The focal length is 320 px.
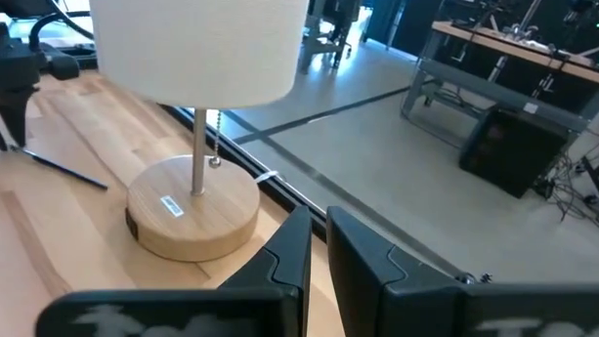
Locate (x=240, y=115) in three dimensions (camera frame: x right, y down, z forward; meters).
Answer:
(-0.444, -0.399, 2.395)

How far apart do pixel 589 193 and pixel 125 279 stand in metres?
3.221

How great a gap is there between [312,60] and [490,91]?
1.998 m

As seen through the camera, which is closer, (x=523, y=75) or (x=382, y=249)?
(x=382, y=249)

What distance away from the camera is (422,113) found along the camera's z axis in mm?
3094

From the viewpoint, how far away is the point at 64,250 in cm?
28.6

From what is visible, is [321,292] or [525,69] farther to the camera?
[525,69]

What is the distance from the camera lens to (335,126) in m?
2.532

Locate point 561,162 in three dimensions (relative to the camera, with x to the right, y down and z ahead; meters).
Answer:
(2.084, -0.046, 2.542)

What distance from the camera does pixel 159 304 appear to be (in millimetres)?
34

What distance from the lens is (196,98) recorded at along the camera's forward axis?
0.206m

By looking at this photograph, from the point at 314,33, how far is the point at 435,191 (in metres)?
2.222

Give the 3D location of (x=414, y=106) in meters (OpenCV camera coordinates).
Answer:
(1.151, -0.616, 3.189)

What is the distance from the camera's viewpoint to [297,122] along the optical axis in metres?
2.482

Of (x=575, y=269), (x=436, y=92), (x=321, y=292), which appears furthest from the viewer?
(x=436, y=92)

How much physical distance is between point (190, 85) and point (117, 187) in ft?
0.758

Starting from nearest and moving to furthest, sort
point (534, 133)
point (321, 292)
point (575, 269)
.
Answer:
point (321, 292), point (575, 269), point (534, 133)

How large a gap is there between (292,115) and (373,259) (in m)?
2.523

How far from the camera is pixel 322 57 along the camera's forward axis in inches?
152.95

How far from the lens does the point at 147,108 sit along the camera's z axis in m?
0.520

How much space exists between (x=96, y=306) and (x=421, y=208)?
2030mm

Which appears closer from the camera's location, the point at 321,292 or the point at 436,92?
the point at 321,292

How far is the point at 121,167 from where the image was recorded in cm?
39.4
